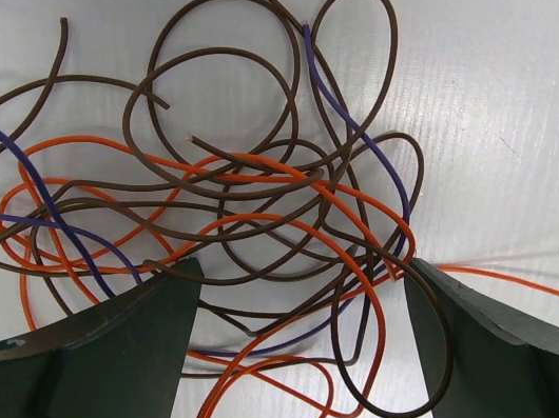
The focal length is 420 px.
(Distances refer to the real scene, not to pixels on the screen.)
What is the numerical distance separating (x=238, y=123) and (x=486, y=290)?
11.3cm

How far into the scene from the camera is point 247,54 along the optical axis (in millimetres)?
132

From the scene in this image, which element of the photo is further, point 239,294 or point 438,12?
point 239,294

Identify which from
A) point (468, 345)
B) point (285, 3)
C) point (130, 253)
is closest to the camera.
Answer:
point (468, 345)

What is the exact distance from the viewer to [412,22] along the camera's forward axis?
131 mm

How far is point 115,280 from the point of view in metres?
0.153

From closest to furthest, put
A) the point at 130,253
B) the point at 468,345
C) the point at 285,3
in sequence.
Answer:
the point at 468,345 → the point at 285,3 → the point at 130,253

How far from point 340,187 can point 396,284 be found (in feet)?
0.154

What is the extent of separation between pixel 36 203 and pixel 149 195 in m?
0.038

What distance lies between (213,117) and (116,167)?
37 millimetres

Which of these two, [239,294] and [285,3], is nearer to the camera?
[285,3]

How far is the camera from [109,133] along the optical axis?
5.46 inches

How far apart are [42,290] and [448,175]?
153mm

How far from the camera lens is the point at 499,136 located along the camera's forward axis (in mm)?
141

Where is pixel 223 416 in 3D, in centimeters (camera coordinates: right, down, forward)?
(-2.5, 8.8, 17.1)

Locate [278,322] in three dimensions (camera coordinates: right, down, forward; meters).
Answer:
(-0.001, 0.043, 0.156)

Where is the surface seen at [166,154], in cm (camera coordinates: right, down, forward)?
(-3.9, -1.8, 14.1)

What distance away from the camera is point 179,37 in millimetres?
131

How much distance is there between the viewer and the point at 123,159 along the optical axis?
0.463 feet

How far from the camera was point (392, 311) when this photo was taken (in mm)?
159

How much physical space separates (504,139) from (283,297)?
9.8 centimetres

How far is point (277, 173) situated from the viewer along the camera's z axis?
13.6cm

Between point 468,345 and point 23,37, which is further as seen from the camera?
point 23,37
